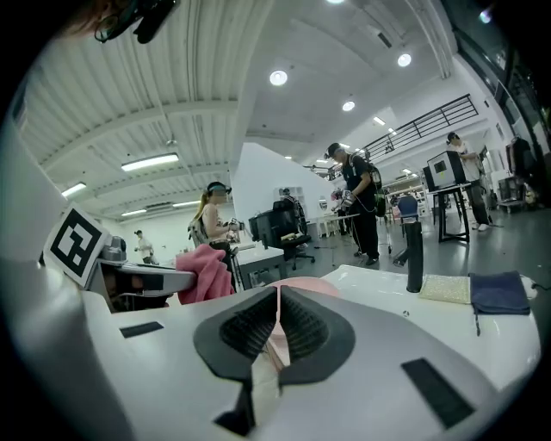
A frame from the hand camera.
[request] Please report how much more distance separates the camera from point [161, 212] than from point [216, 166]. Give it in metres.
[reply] 0.80 metres.
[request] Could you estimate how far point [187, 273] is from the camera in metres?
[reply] 0.15 metres.
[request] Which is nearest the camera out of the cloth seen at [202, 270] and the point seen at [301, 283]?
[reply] The cloth.
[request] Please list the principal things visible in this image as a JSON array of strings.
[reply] ["black gripper jaws", "white table", "pink cloth", "dark blue folded fabric item", "upright black object", "black-and-white square marker", "people wearing caps or headgear", "black office chair", "ceiling lights", "upper-level railing"]
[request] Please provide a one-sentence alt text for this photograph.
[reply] A wide-angle view from a gripper shows a white table in the foreground and several people standing in a bright, white-walled indoor space.
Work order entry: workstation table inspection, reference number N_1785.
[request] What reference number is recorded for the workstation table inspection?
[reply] The reference number recorded for the workstation table inspection is N_1785.
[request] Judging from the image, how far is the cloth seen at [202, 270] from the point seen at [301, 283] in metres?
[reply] 0.35 metres.
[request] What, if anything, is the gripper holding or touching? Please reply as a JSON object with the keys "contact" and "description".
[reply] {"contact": "unclear", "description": "A pale pink item is visible between and just beyond the black jaws, but it is not clear whether they are gripping it."}
